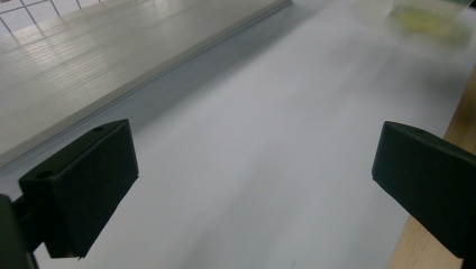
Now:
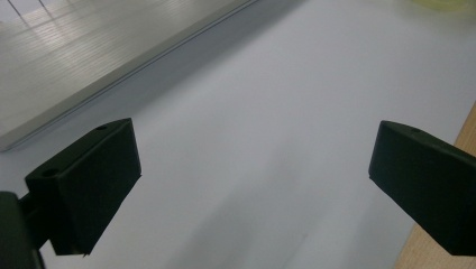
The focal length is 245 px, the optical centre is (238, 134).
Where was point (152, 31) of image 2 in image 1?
[146, 55]
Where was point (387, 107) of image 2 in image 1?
[370, 135]
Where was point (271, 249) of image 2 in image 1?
out of view
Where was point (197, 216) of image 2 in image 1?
[190, 245]
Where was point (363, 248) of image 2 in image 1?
out of view
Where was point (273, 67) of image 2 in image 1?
[264, 94]
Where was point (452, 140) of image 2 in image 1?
hidden
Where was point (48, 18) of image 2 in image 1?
[40, 36]
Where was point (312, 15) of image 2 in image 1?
[300, 43]
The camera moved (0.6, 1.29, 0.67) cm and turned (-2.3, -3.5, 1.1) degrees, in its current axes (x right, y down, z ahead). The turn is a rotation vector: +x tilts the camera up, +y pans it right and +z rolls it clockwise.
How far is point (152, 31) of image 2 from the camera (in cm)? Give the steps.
Same point in image 1: (146, 55)
Lens distortion: small
Corrected for the turn = (146, 55) rotated by (2.3, 3.5, -1.1) degrees = (160, 47)
Shift in y = 47 - 31 = 16 px
Pixels from centre = 47 - 134 = -87 px
Depth = (focal length * move down - pixels from centre * move ahead) / shift = (245 * 1.29 - (-87) * 0.67) / 16 = (316.05 - (-58.29)) / 16 = 374.34 / 16 = 23.4 cm
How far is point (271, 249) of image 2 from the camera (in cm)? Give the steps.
Same point in image 1: out of view, so can't triangulate
Depth by eye: about 13.8 cm
